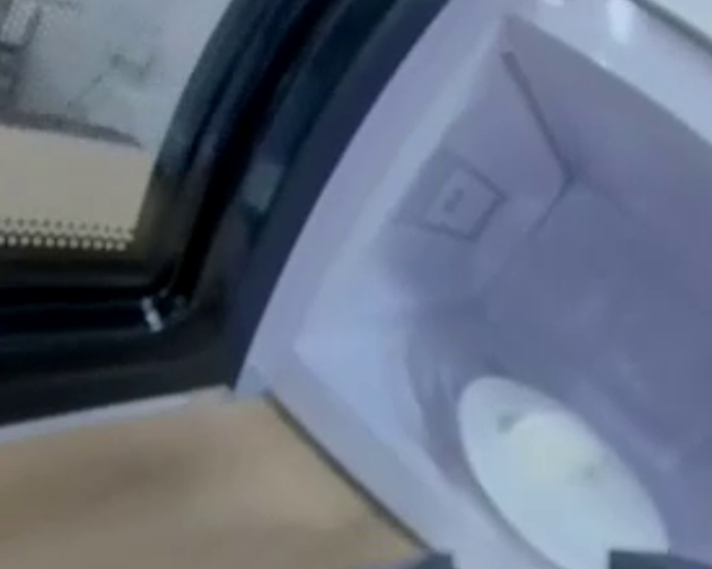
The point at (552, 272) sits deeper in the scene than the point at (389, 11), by 22 centimetres.
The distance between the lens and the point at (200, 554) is 14 centimetres.
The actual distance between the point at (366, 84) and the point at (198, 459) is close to 17 centimetres.
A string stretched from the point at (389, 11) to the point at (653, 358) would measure 36 centimetres.
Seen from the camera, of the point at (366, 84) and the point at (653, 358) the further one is the point at (653, 358).
